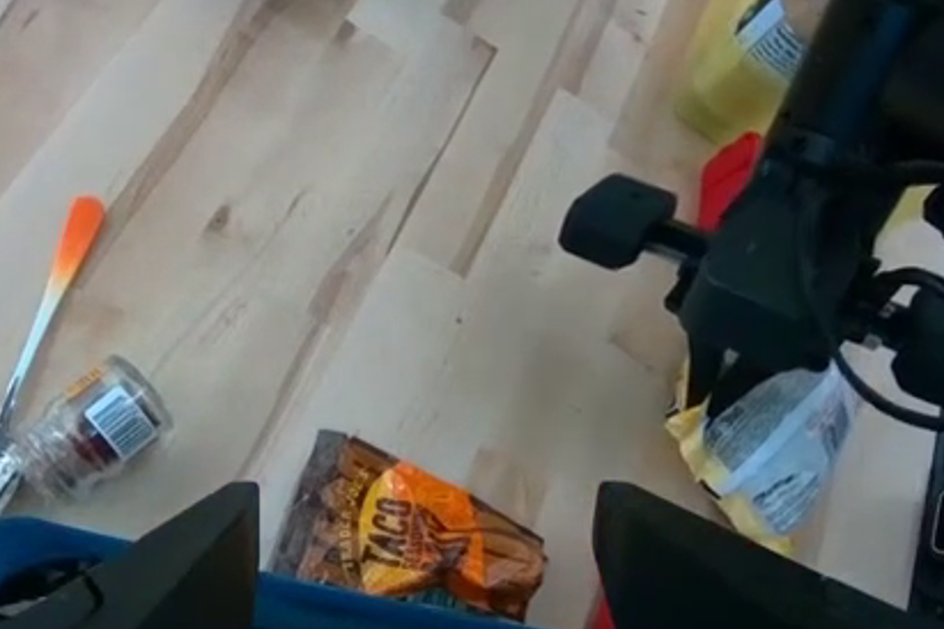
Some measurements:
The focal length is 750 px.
- wondering how long the small jar at 109,418 is
A. 6.0 centimeters
B. 2.3 centimeters
C. 3.7 centimeters
D. 1.4 centimeters
- A
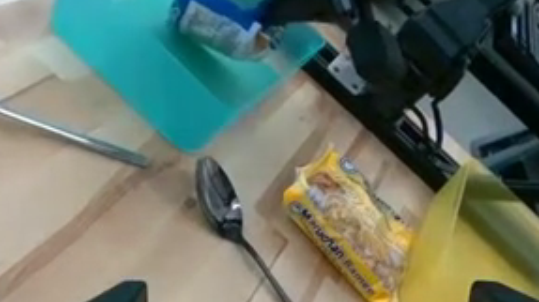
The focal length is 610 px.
- wondering how long the yellow ramen pack at 348,220 is
A. 12.9 centimeters
B. 56.4 centimeters
C. 27.0 centimeters
D. 117.9 centimeters
- A
